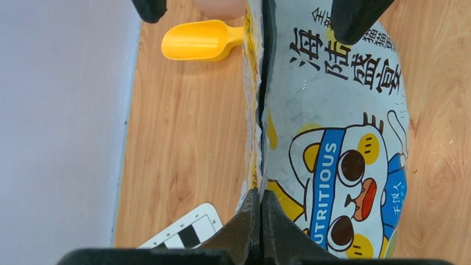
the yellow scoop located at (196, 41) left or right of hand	left
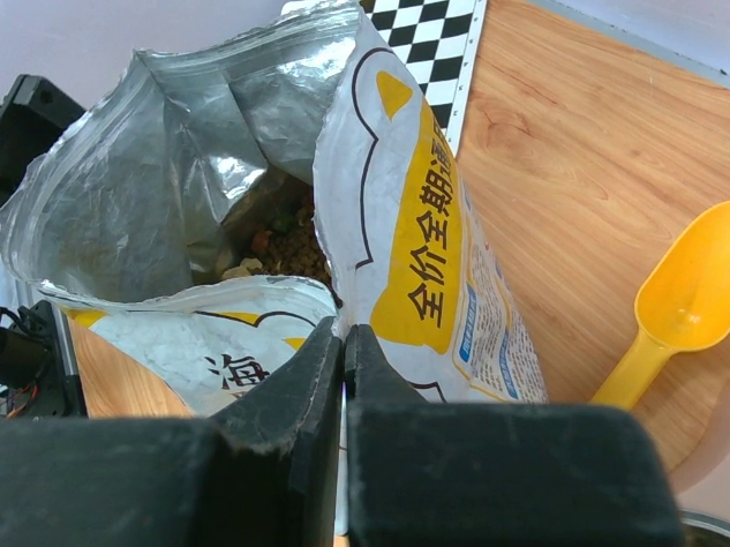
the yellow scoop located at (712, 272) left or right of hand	right
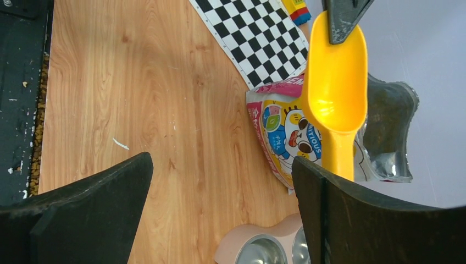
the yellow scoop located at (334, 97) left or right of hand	right
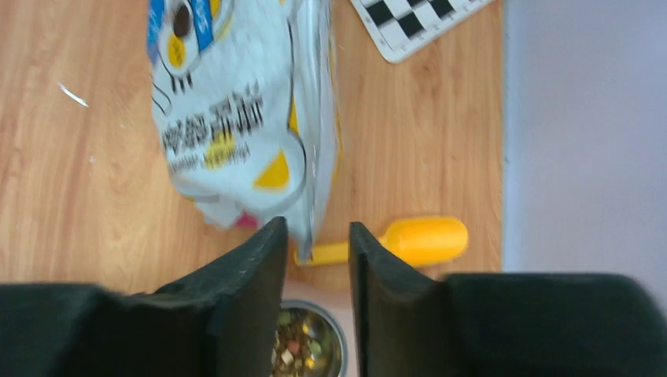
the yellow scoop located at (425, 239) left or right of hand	right
